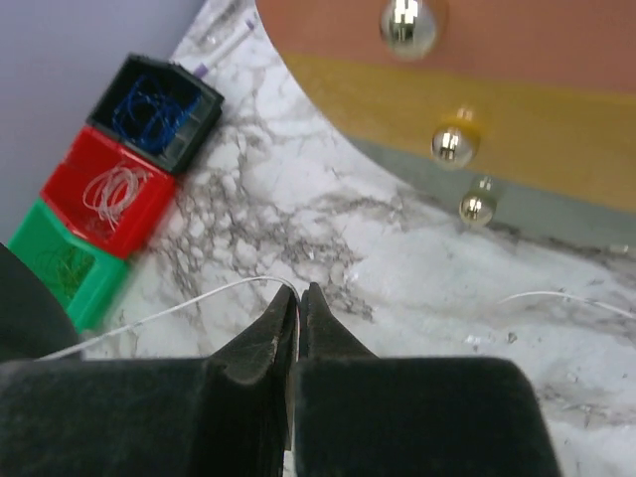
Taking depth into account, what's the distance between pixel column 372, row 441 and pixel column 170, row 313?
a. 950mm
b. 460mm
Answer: b
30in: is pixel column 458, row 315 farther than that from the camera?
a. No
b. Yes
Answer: a
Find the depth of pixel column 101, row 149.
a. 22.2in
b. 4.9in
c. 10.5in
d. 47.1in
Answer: a
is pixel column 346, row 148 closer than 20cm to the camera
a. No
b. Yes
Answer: a
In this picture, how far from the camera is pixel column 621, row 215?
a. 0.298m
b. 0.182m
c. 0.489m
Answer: b
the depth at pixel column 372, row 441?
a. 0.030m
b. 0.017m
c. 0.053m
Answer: a
